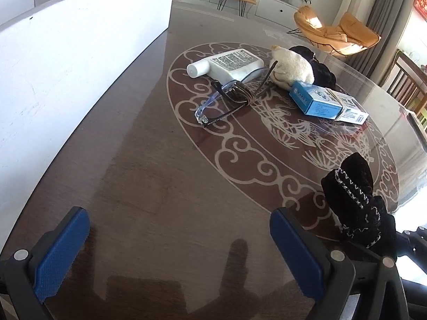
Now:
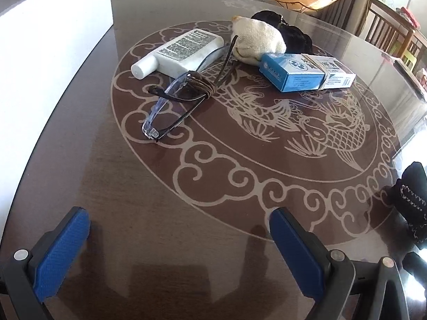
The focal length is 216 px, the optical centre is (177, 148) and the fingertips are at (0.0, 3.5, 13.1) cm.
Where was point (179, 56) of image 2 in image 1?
[228, 67]
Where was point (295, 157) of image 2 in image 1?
[310, 165]
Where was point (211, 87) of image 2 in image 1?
[251, 96]
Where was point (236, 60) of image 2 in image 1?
[272, 82]
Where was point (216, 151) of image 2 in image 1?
[250, 145]
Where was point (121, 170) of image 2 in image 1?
[172, 142]
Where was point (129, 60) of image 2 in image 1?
[182, 61]
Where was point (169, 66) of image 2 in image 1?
[218, 73]
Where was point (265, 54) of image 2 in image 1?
[296, 81]
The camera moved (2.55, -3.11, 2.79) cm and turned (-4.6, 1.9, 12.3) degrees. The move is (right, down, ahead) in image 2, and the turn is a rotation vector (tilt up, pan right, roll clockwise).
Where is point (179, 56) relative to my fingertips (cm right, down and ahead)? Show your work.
In image 1: (228, 67)
Lens distortion: too large to triangulate
Depth by eye ~ 19.0 cm
Right of the camera ~ 0.2 cm
Down from the camera ~ -8.6 cm
Offset = (right, down, depth) - fingertips = (0.2, -8.6, 19.0) - (0.0, 3.5, 13.1) = (0.2, -12.1, 5.9) cm
Would closing now pinch that exact spot? no
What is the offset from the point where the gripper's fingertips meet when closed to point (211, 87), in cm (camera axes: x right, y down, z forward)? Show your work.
In image 1: (251, 96)
Lens distortion: too large to triangulate
Depth by eye ~ 17.2 cm
Right of the camera ~ 2.8 cm
Down from the camera ~ -5.0 cm
Offset = (right, down, depth) - fingertips = (2.8, -5.0, 17.2) - (0.0, 3.5, 13.1) = (2.8, -8.5, 4.1) cm
Would closing now pinch that exact spot? no
